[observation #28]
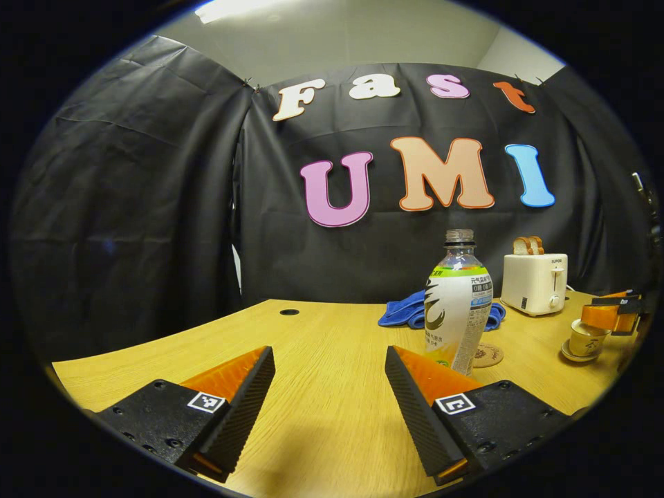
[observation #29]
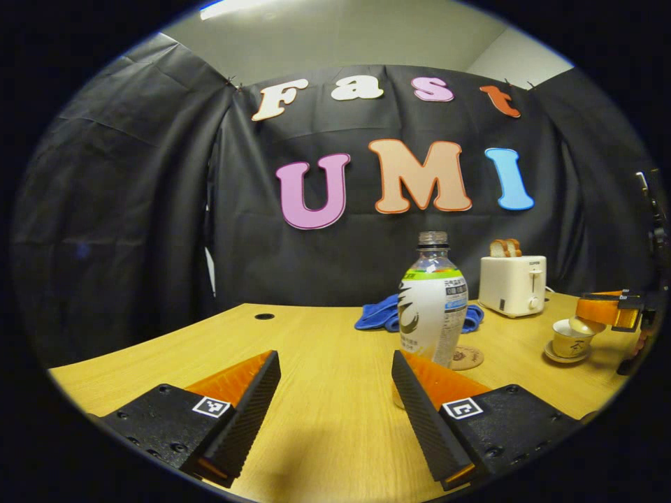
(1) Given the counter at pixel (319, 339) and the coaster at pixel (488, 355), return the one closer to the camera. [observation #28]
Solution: The coaster.
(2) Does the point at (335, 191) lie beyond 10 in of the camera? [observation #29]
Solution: Yes.
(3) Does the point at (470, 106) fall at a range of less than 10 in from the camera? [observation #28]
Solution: No.
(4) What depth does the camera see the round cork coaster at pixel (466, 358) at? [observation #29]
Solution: 10.3 in.
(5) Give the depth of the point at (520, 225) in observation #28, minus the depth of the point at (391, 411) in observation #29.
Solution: 16.0 in.
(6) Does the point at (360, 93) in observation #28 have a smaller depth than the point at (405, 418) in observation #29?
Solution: No.
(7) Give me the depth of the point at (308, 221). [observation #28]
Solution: 32.5 in.
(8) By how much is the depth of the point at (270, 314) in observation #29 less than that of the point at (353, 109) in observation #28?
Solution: 6.6 in.
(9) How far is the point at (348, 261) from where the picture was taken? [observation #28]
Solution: 30.5 in.
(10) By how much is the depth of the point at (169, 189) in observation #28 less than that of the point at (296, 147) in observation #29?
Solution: 8.4 in.
